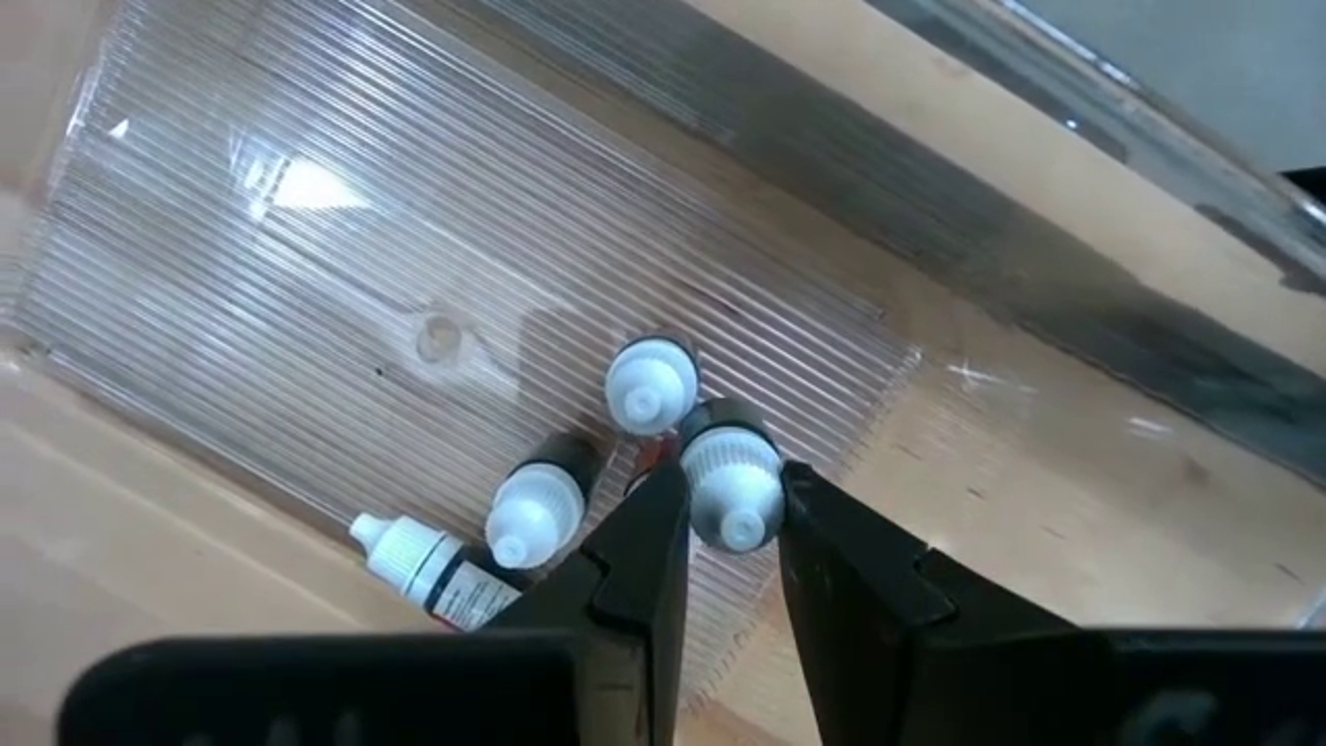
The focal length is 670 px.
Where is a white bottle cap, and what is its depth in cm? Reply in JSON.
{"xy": [651, 384], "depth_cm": 13.4}
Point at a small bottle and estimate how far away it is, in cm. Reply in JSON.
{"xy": [417, 552], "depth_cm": 16.1}
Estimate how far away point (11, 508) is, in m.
0.182
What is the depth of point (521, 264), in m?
0.163
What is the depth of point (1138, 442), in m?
0.160
